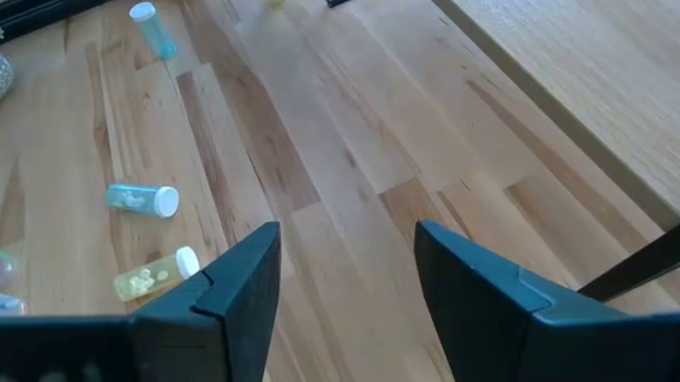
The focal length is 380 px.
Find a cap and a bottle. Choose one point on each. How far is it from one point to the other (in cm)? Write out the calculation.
Cap: at (167, 195), depth ≈ 33.6 cm
Bottle: at (165, 272), depth ≈ 31.1 cm
Difference in the image plane ≈ 6.2 cm
Depth difference = 33.6 − 31.1 = 2.5 cm
Distance = √(difference in the image plane² + depth difference²) = √(6.2² + 2.5²) = 6.7 cm
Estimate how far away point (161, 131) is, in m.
0.405
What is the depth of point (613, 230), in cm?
28.1
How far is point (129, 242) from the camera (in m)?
0.340
